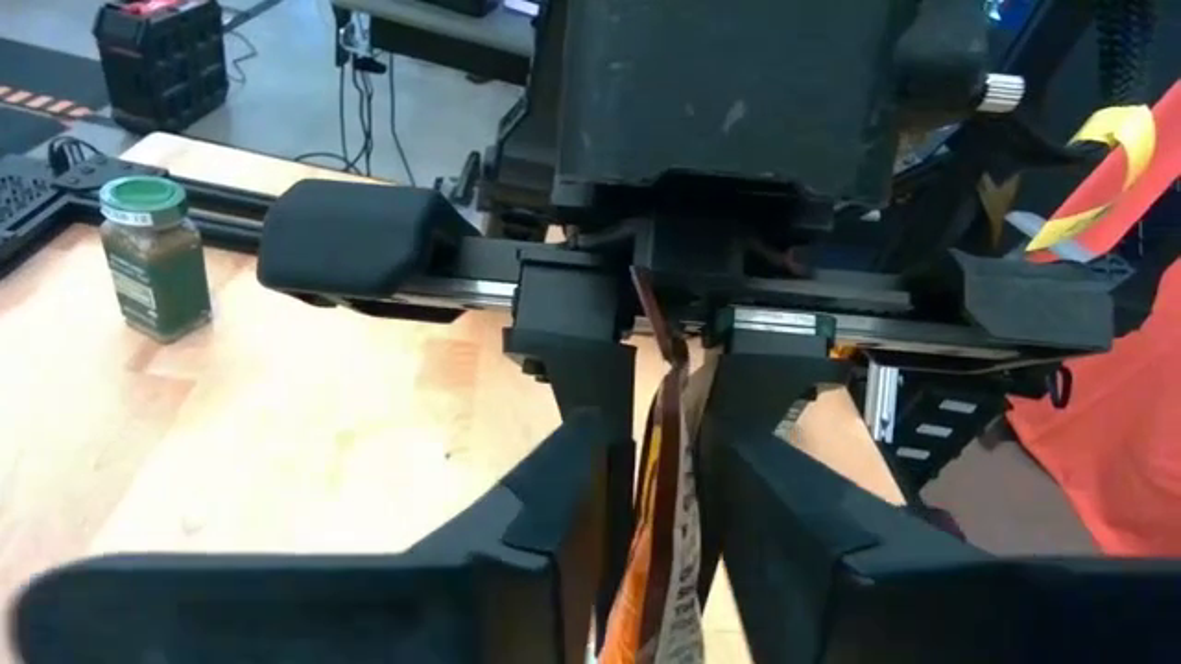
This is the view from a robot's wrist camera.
**With +z pointing forward from the camera, does the brown packet at (x=654, y=620) have the greater z coordinate compared with the green-lidded jar?**
no

**Pick the item nearer the photo's left edge: the green-lidded jar or the brown packet at (x=654, y=620)?**
the green-lidded jar

**Putting the green-lidded jar and the brown packet at (x=654, y=620) in a lunchbox without changing their sideways order in the image, on which side does the brown packet at (x=654, y=620) end up: left or right?**
right

**Would the brown packet at (x=654, y=620) lead if the green-lidded jar and the brown packet at (x=654, y=620) got reeled in toward the camera together?**
yes

**Rejecting the object shown higher in the frame, which of the green-lidded jar or the brown packet at (x=654, y=620) would be chosen?**
the brown packet

